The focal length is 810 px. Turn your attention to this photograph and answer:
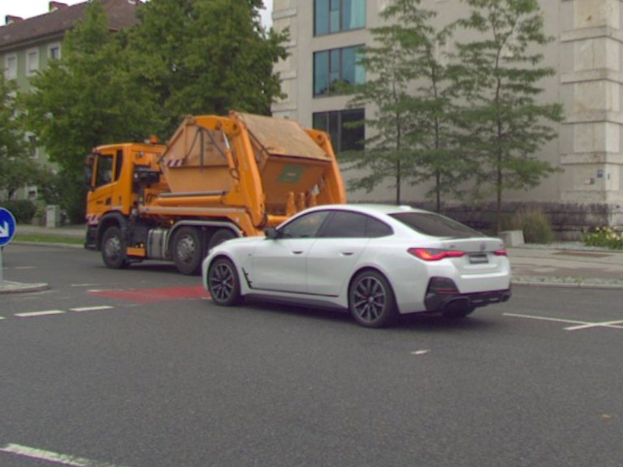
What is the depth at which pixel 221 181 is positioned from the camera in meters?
17.1

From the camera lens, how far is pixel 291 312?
432 inches

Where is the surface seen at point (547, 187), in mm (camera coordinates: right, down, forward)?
(8795, -1656, 29484)

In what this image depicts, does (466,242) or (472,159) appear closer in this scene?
(466,242)

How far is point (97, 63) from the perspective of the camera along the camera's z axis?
31434 mm

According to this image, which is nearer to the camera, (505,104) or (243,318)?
(243,318)

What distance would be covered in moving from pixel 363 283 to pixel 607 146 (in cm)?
2108

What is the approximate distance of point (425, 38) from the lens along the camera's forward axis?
1112 inches

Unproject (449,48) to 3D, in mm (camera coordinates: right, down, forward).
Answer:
(5680, -7366, 32543)

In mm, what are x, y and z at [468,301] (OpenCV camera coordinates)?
(1676, 706, 8560)

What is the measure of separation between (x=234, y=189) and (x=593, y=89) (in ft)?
54.7

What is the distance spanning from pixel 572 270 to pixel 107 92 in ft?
81.4

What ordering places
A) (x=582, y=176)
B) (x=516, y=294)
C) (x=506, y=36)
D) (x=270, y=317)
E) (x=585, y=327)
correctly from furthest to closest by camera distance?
(x=582, y=176), (x=506, y=36), (x=270, y=317), (x=585, y=327), (x=516, y=294)

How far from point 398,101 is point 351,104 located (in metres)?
6.07

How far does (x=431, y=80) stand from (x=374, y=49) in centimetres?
357

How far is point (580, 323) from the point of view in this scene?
10.2m

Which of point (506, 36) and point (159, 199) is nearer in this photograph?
point (159, 199)

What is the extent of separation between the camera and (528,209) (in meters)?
26.6

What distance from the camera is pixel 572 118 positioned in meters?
28.6

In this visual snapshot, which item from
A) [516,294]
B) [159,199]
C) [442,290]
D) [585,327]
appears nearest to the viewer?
[516,294]

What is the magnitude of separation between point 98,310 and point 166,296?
2.11 metres

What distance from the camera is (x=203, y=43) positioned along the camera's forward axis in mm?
24183

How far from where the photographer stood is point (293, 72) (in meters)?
39.1
